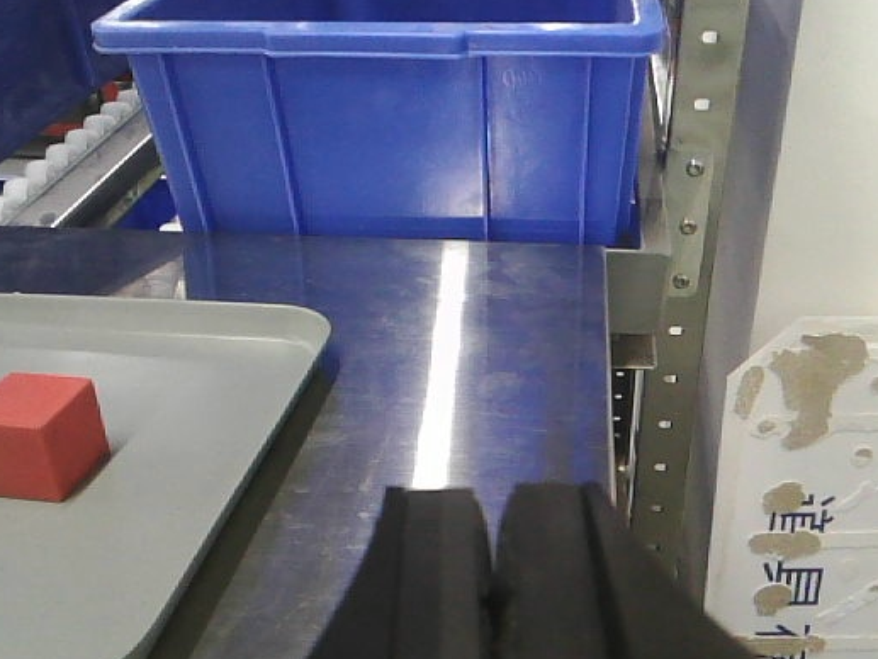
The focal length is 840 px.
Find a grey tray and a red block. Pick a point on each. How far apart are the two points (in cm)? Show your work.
Grey tray: pixel (63, 590), depth ≈ 29.1 cm
Red block: pixel (34, 440), depth ≈ 31.8 cm
Difference in the image plane ≈ 5.3 cm
Depth difference = 31.8 − 29.1 = 2.7 cm
Straight-line distance = √(difference in the image plane² + depth difference²) = √(5.3² + 2.7²) = 5.9 cm
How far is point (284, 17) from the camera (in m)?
0.761
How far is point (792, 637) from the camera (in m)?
0.946
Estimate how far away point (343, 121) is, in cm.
53.8
